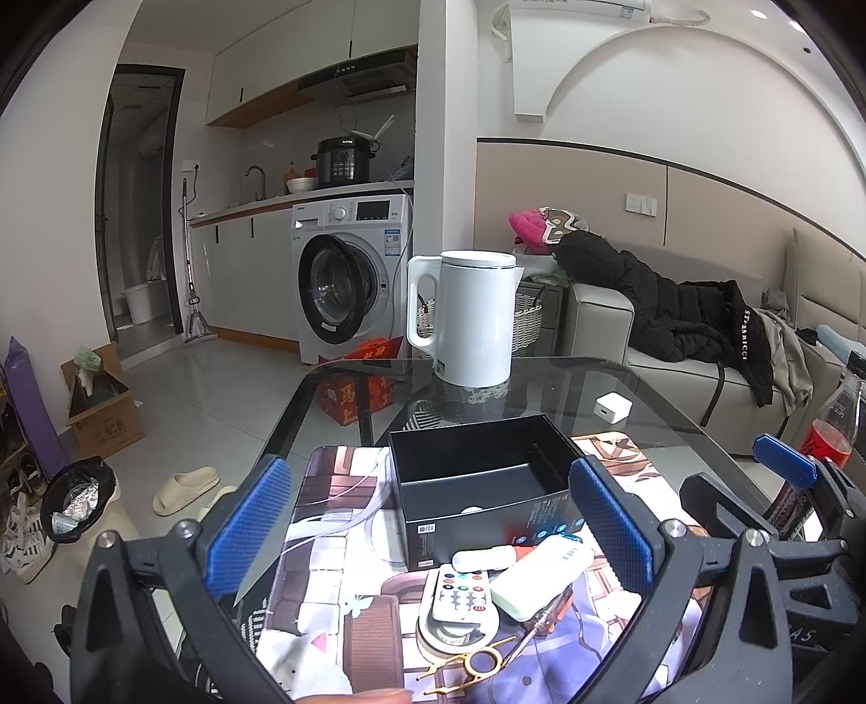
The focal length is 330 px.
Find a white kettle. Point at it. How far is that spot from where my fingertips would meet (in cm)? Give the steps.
Where the fingertips would meet: pixel (430, 447), depth ≈ 13.1 cm
White kettle: pixel (471, 314), depth ≈ 53.8 cm
Forward = object depth - fingertip depth = 53.8 - 13.1 = 40.7 cm
Right of the fingertips ≈ 6.6 cm
Down from the fingertips ≈ -10.9 cm
Straight-line distance = √(forward² + right² + down²) = √(40.7² + 6.6² + (-10.9)²) = 42.6 cm
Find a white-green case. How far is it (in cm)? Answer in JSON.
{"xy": [541, 577], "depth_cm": 20.1}
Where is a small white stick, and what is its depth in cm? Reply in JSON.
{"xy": [484, 559], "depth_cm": 23.4}
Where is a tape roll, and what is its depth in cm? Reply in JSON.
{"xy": [460, 631], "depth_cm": 18.9}
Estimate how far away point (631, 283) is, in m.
1.022
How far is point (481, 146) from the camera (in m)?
1.504
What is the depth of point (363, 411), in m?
0.502
